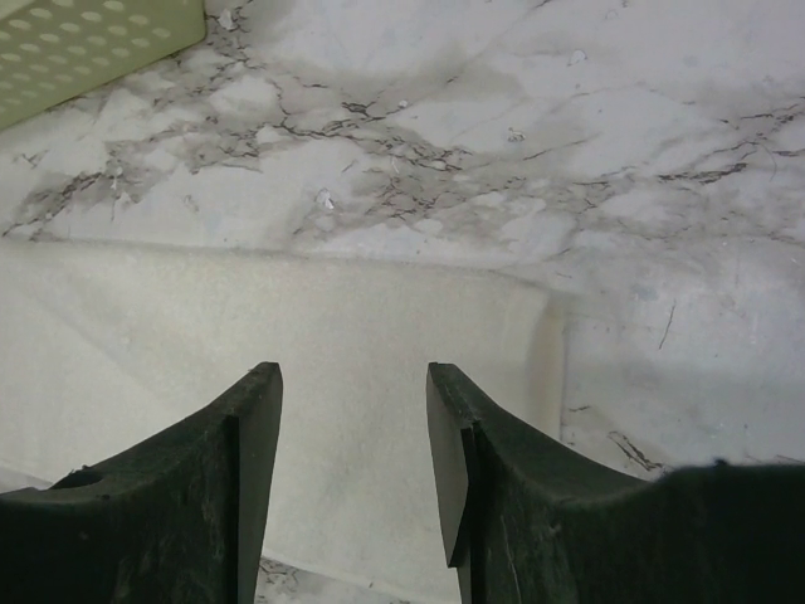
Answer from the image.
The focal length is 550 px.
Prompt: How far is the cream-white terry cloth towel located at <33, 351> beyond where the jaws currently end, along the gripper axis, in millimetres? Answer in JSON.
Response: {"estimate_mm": 127}

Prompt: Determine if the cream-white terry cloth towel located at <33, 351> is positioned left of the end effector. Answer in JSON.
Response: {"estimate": true}

